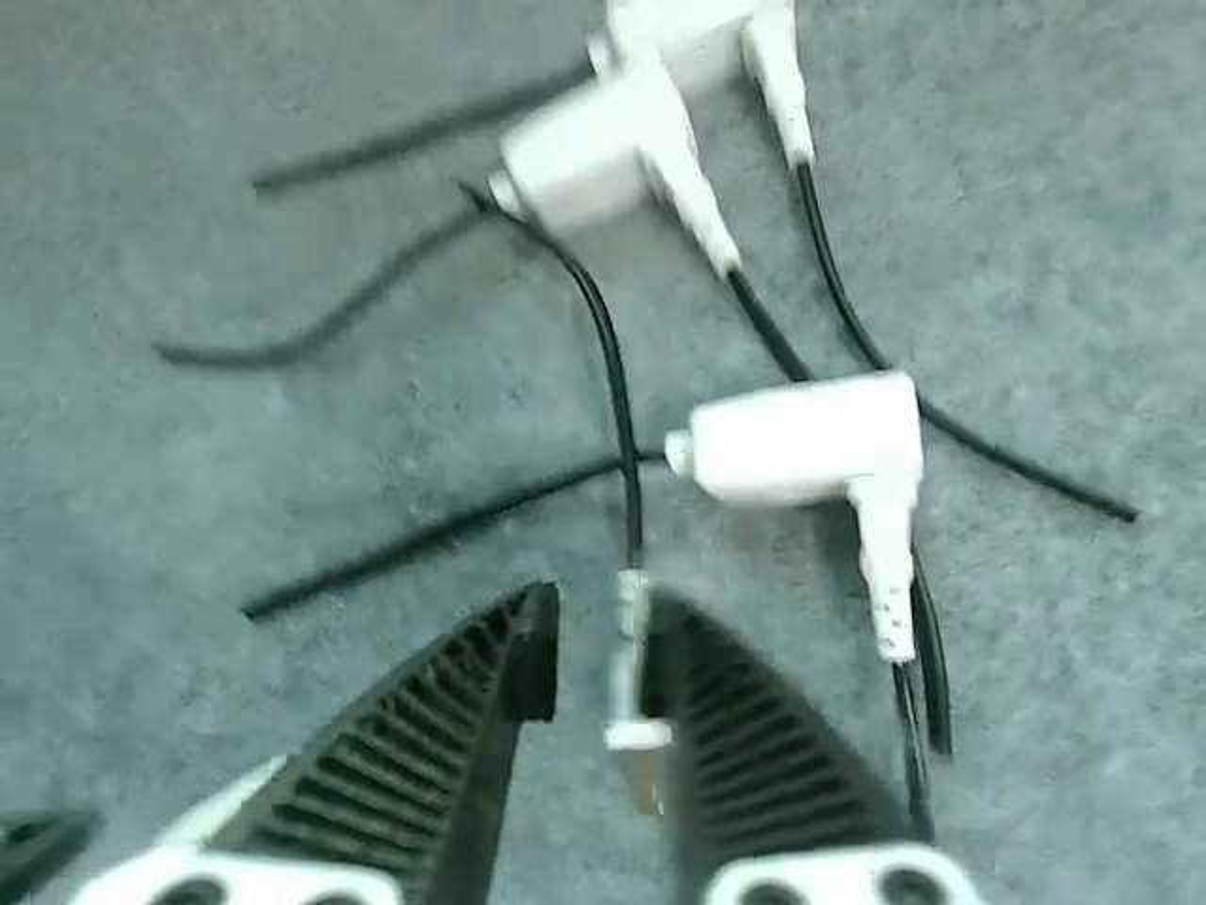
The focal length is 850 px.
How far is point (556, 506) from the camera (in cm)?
22.3
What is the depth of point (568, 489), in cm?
22.4
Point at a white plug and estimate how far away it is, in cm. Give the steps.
Location: (609, 146)
Edges: (541, 221), (698, 163)
Span in pixels = √((698 − 541)² + (221 − 163)²) = 167 px
Real span ≈ 4.6 cm
Distance = focal length × real span / span in pixels = 850 × 4.6 / 167 = 23.4 cm
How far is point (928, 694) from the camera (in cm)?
18.1
